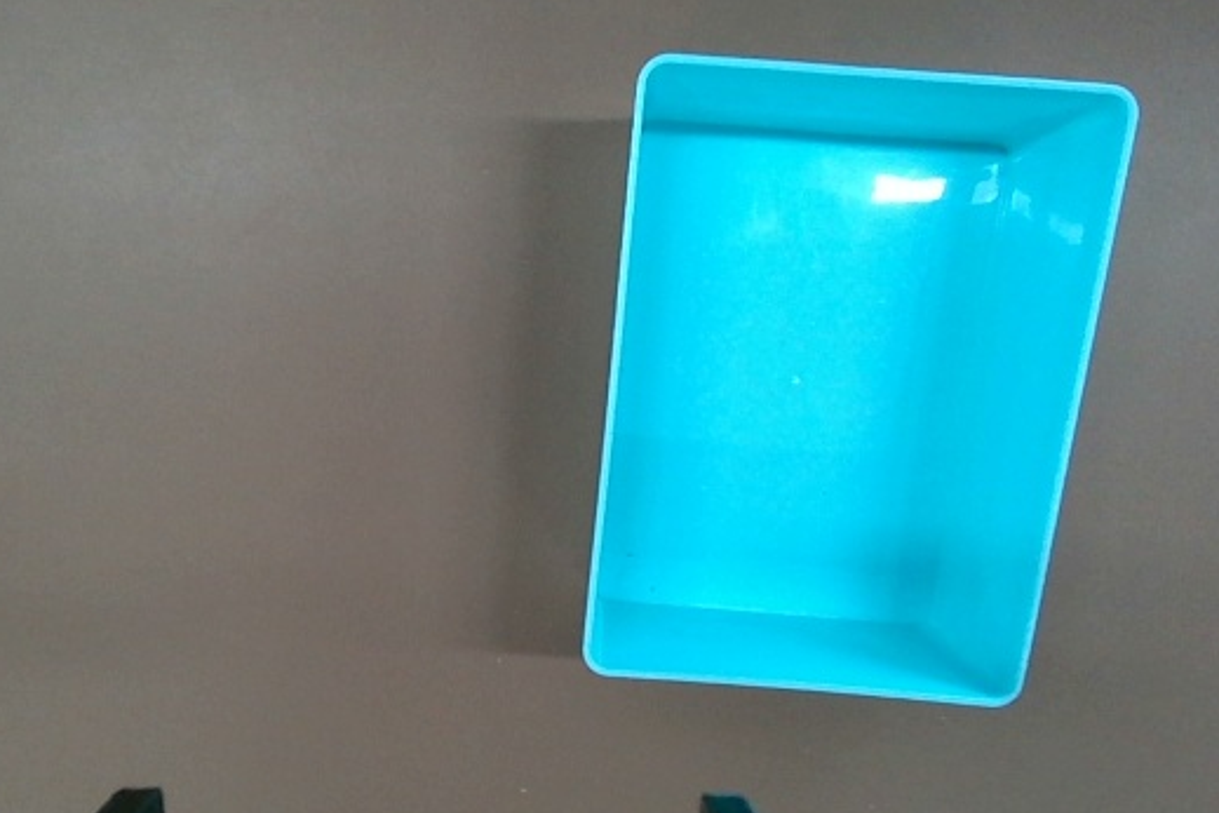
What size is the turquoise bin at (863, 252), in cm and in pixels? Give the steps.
Actual span ≈ 32.0 cm
Opposite edges: (830, 688), (889, 71)
Span in the image = √((889 - 830)² + (688 - 71)²) = 620 px
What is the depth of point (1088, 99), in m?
0.433
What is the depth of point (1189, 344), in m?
0.549
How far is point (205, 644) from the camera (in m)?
0.616
